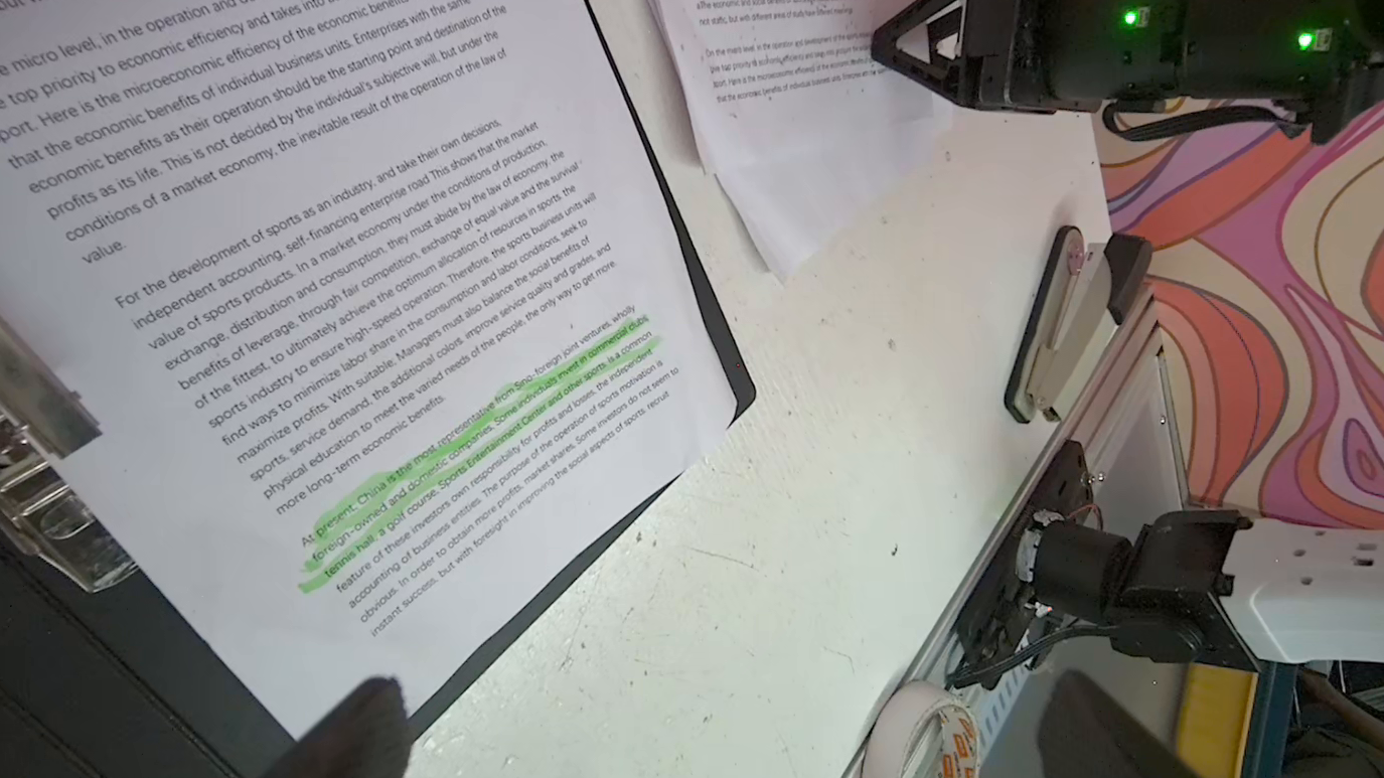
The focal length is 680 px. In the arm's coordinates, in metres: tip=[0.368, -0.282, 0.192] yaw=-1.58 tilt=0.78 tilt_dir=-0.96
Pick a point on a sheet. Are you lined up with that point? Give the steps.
Sheet: at (174, 10)
Going straight down, the gripper lands at: (382, 481)
Offset right in the image ≈ -0.052 m
Offset up in the image ≈ 0.134 m
Image right, in the arm's axes = (cos(yaw), sin(yaw)) = (cos(-1.58), sin(-1.58)) = (-0.009, -1.000)
Image up, in the arm's axes = (-sin(yaw), cos(yaw)) = (1.000, -0.009)
Move = offset right × image right + offset up × image up = -0.052 × (-0.009, -1.000) + 0.134 × (1.000, -0.009) = (0.134, 0.051) m
Target = tip + move = (0.368, -0.282) + (0.134, 0.051) = (0.502, -0.231) m
Distance to move = √(0.134² + 0.051²) = 0.143 m
Lined up (within 0.02 m)? 0.143 ≥ 0.02, so no
